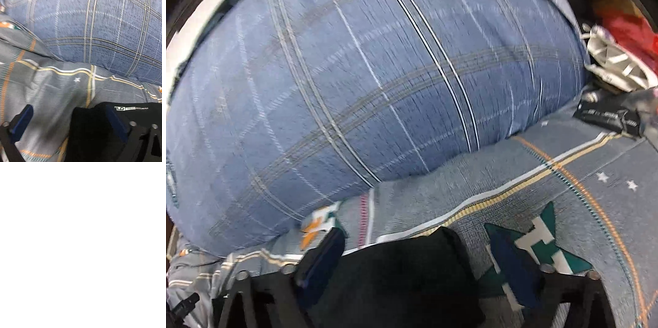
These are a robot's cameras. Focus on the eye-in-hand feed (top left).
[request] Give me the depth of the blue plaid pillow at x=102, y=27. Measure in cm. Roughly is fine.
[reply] 19 centimetres
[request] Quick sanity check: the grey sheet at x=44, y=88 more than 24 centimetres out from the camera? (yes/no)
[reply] no
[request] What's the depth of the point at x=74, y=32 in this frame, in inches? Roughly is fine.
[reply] 8 inches
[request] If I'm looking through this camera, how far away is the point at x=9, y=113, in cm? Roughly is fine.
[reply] 12 centimetres
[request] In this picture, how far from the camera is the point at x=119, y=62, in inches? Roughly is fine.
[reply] 10 inches
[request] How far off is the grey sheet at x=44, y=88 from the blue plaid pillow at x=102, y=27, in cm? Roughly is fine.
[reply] 19 centimetres
